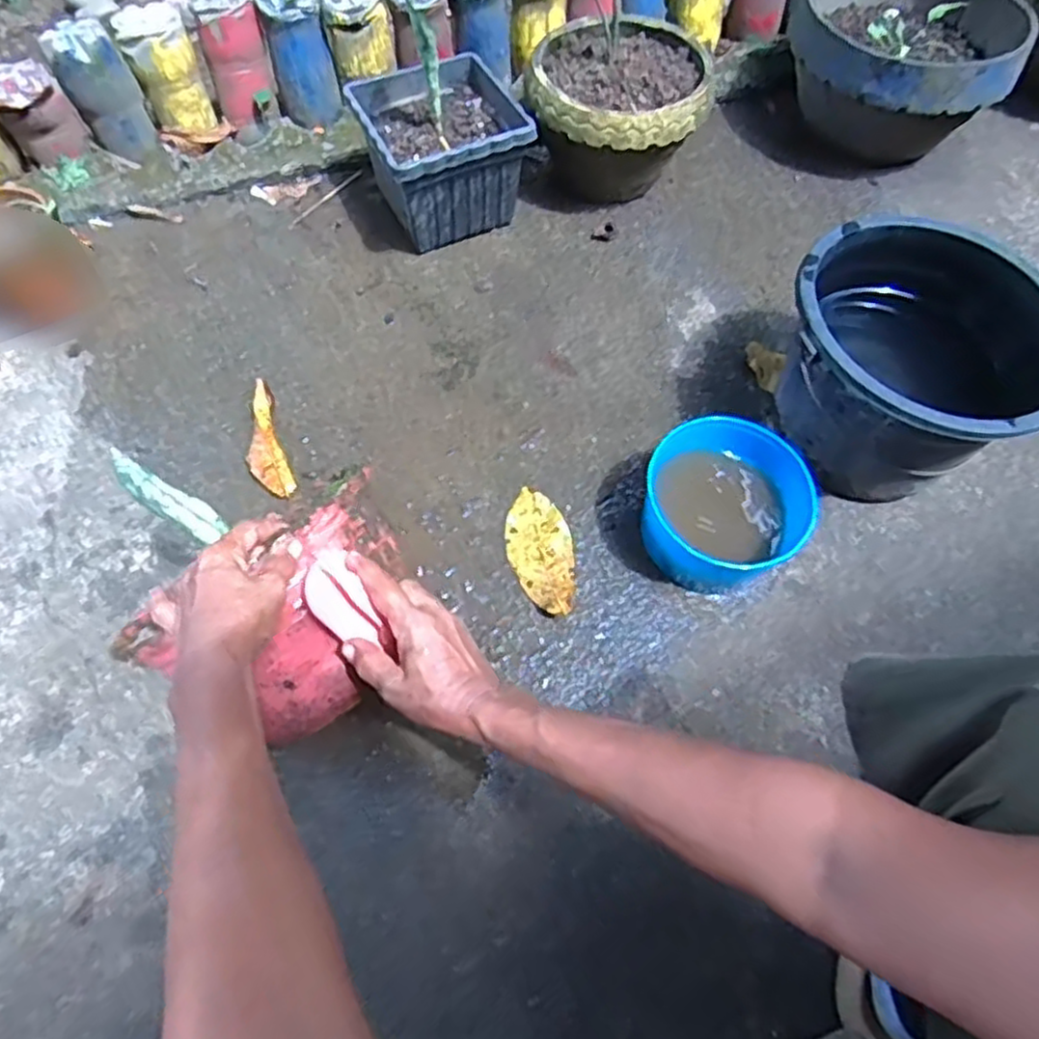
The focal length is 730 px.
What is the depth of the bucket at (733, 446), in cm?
76.6
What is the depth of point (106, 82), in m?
0.988
